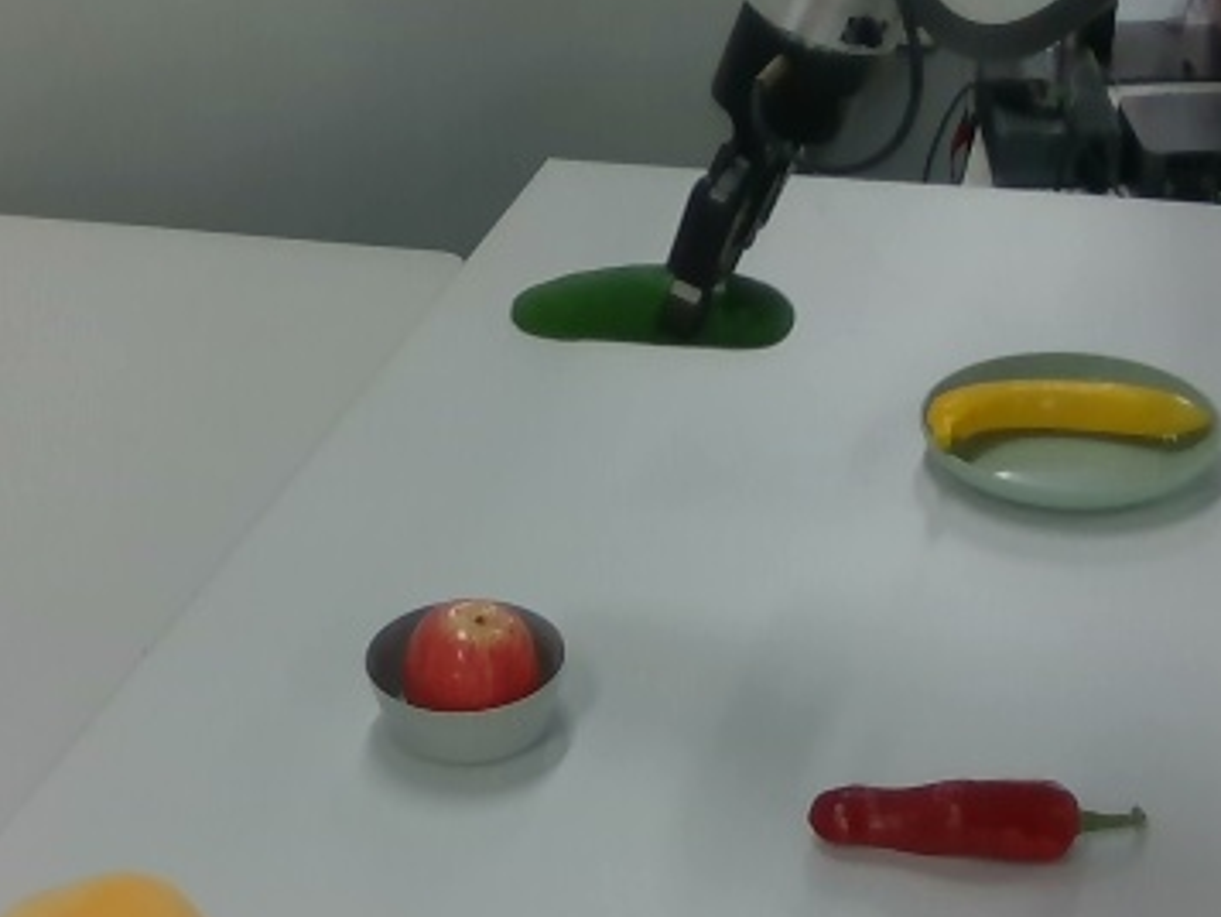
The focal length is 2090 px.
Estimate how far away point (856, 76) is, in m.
1.054
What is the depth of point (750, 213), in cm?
110.5
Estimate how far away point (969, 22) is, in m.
0.905
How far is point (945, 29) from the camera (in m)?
0.921
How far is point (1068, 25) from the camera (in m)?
0.899
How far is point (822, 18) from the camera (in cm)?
101.9
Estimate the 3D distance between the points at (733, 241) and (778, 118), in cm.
7.4
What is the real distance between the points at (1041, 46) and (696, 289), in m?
0.258
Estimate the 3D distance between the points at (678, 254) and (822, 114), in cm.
10.1
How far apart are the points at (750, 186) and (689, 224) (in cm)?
3.8
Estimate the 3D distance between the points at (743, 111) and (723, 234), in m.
0.062
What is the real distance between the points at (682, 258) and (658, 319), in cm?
5.5
